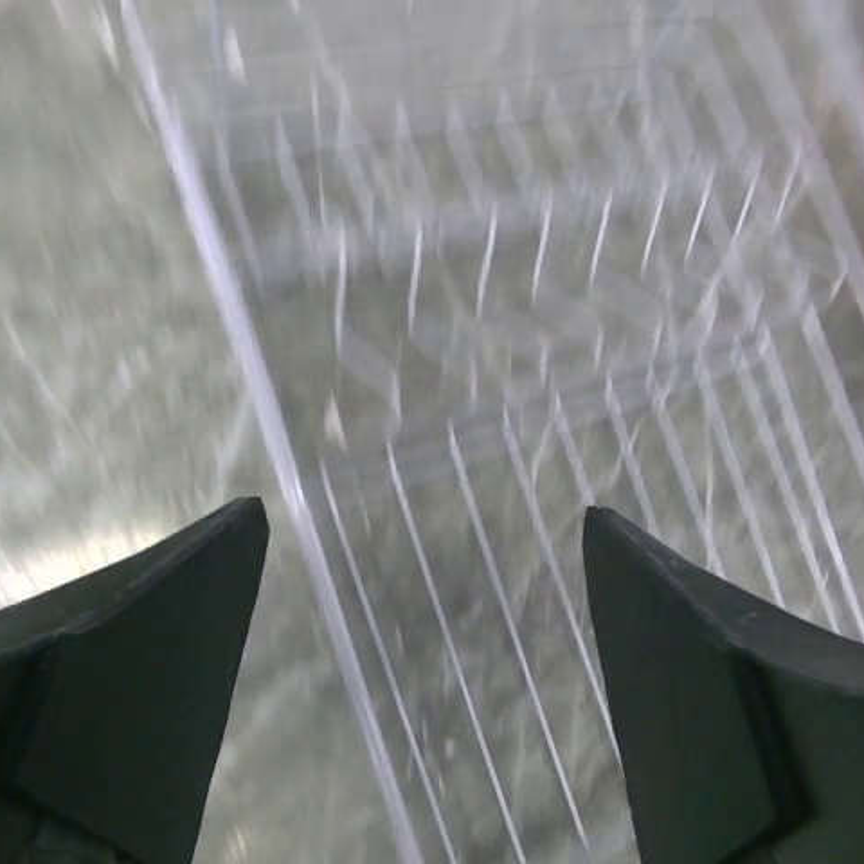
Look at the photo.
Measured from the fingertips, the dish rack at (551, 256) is 0.277m away.
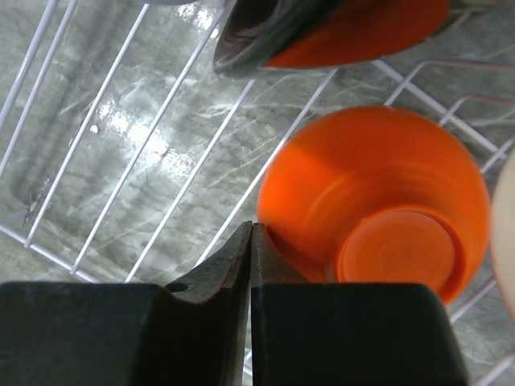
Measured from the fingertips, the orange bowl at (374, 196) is 0.059m away.
